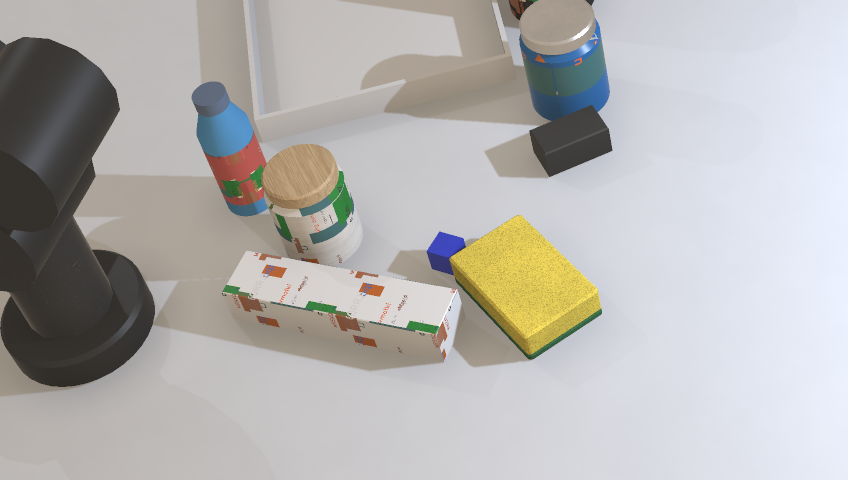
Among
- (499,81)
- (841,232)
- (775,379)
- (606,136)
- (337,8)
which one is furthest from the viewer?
(337,8)

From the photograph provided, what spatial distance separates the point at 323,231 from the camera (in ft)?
4.303

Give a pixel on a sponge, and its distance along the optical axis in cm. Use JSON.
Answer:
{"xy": [526, 286], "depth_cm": 125.2}

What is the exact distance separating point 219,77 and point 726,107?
50.1cm

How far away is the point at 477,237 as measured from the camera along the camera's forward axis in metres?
1.340

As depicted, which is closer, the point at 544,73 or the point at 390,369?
the point at 390,369

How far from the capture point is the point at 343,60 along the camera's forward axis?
152.4cm

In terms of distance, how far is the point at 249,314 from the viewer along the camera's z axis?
1319 mm

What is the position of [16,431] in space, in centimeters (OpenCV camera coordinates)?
(-33.9, 15.9, 130.3)

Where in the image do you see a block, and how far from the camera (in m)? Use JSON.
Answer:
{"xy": [571, 140], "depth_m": 1.350}

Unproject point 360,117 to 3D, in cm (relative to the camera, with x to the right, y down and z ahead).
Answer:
(-6.0, -11.5, 146.8)

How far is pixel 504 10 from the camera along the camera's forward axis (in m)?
1.528

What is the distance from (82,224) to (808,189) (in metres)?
0.655

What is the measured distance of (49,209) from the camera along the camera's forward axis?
1132 mm

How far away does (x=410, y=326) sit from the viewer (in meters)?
1.242

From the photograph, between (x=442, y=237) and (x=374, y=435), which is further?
(x=442, y=237)

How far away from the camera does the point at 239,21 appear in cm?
160.3

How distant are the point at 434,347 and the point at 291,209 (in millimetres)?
169

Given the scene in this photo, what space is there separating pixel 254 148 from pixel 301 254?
10.9 centimetres
